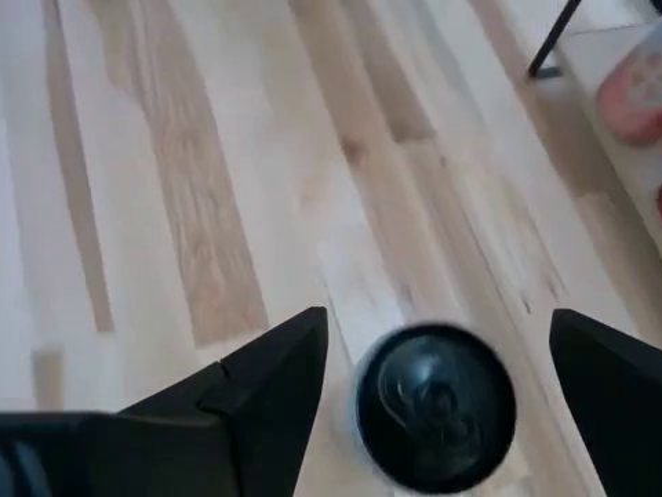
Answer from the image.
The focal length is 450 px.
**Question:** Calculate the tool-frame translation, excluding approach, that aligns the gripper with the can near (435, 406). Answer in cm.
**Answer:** To center the can near (435, 406) on the tool axis, the gripper moves 0.1 centimetres right and 4.3 centimetres down.

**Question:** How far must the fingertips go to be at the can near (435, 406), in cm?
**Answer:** Measured at the fingertips, my distance to the can near (435, 406) is 4.9 centimetres.

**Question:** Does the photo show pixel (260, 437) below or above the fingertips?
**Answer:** Pixel (260, 437) appears below the fingertips in the photo.

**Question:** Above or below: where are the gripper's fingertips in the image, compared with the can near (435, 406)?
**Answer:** The gripper's fingertips appear above the can near (435, 406) in the image.

